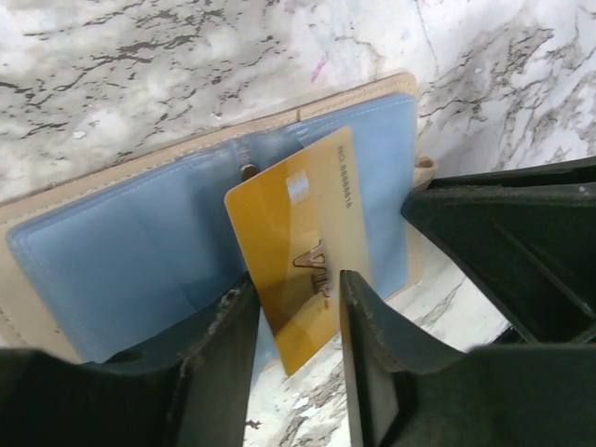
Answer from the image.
Right now, the gold-yellow credit card at (300, 219) is 2.3 centimetres from the gripper tips.
